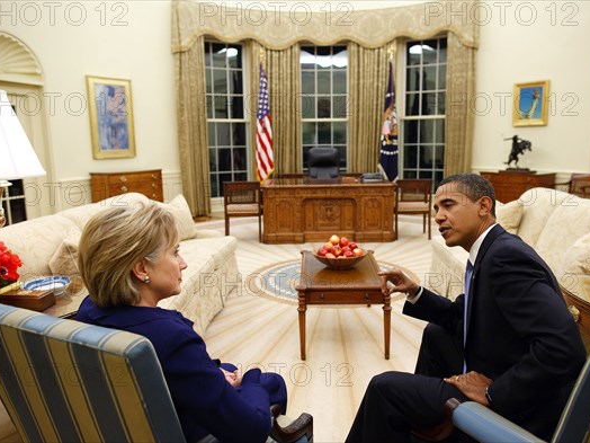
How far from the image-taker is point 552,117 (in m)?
7.54

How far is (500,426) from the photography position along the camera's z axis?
1.32 metres

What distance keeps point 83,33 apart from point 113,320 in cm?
743

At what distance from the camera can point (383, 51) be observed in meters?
8.75

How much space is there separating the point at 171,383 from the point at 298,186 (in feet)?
18.2

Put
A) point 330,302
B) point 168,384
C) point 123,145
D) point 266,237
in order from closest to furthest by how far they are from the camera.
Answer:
point 168,384 → point 330,302 → point 266,237 → point 123,145

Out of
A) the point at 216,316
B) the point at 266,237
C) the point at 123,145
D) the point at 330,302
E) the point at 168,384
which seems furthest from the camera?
the point at 123,145

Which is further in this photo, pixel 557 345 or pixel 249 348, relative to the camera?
pixel 249 348

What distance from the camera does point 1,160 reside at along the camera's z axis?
2.14m

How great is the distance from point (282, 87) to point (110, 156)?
3.36 metres

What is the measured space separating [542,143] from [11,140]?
25.7ft

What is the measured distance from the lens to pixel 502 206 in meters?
4.63

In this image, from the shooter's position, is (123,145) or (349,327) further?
(123,145)

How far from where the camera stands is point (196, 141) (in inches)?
344

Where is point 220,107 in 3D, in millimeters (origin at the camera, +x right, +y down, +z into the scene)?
(-1467, -2235, 9223)

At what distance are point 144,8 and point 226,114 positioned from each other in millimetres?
2302

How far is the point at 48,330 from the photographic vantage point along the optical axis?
1.09 metres

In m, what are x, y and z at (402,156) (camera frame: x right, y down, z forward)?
(2.19, -1.33, 9.43)

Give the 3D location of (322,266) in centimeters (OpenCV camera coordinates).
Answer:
(23, 37, 378)

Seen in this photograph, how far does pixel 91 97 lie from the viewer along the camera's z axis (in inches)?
296

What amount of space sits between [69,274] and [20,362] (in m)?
2.02

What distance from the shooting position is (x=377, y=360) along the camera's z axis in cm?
323

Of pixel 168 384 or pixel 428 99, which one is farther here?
pixel 428 99
